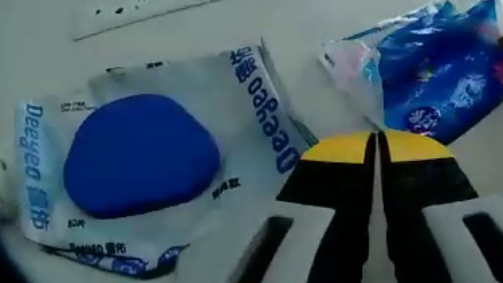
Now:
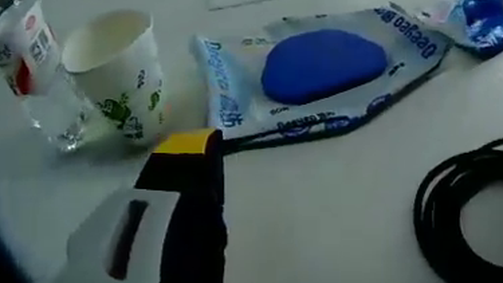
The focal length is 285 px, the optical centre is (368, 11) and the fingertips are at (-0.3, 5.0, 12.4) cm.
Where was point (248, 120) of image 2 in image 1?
[51, 226]
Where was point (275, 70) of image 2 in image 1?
[77, 161]
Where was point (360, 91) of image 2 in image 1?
[161, 219]
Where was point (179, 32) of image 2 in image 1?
[28, 80]
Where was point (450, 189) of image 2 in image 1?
out of view
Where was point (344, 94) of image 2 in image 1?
[146, 217]
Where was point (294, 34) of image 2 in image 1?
[115, 98]
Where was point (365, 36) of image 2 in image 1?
[196, 114]
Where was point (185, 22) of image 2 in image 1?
[42, 62]
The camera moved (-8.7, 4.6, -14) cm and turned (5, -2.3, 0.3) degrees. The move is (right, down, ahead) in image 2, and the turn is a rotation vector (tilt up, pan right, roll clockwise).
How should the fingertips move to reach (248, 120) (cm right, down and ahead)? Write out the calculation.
In image 1: (51, 226)
Lens distortion: too large to triangulate
Depth by eye: about 17.1 cm
Right of the camera: about -8.1 cm
Down from the camera: about 7.3 cm
From the fingertips = (right, down, depth) - fingertips = (-8.1, 7.3, 17.1) - (-0.3, 5.0, 12.4) = (-7.8, 2.3, 4.7) cm
If I closed now, would that point be between the fingertips? no
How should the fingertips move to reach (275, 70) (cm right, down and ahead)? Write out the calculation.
In image 1: (77, 161)
Lens distortion: too large to triangulate
Depth by eye: about 21.5 cm
Right of the camera: about -7.4 cm
Down from the camera: about 4.6 cm
From the fingertips = (right, down, depth) - fingertips = (-7.4, 4.6, 21.5) - (-0.3, 5.0, 12.4) = (-7.1, -0.4, 9.1) cm
If I closed now, would that point be between the fingertips? no
